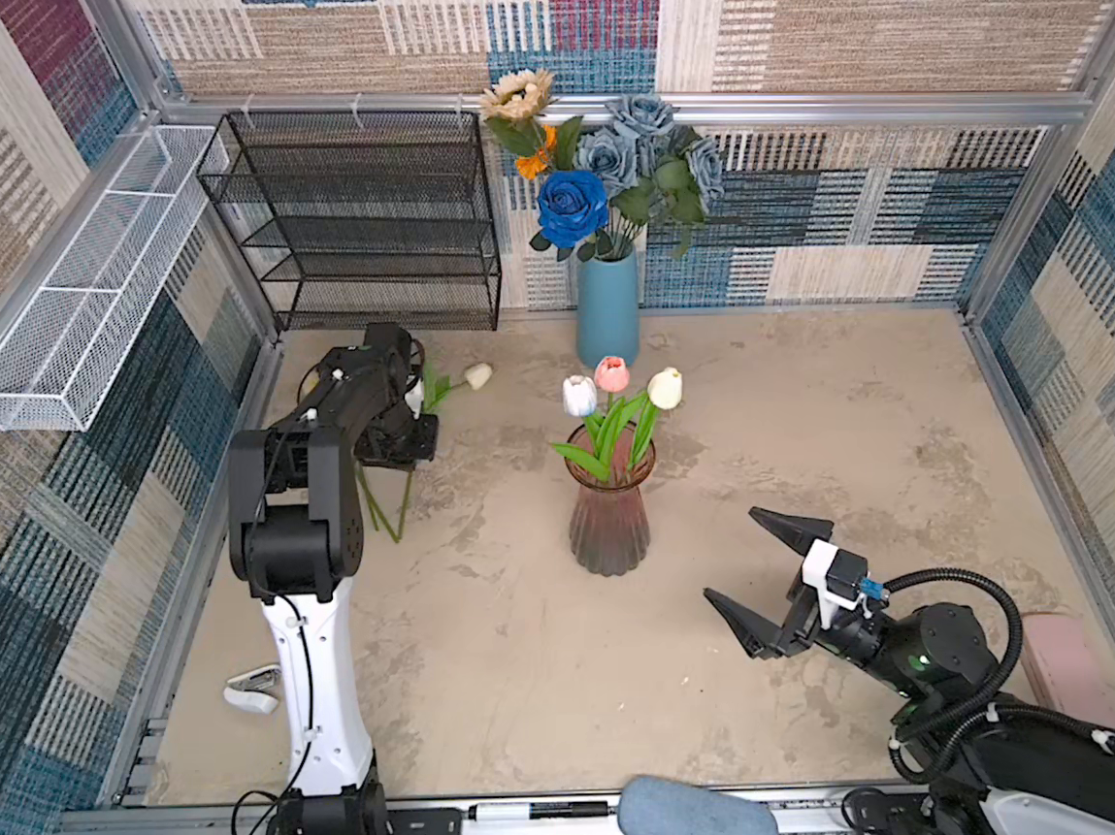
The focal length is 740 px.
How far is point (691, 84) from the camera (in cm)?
97.9
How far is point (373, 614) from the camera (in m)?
0.907
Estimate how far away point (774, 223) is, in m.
1.163
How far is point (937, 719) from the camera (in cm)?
62.0
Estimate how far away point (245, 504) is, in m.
0.594
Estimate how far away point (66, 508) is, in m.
0.785
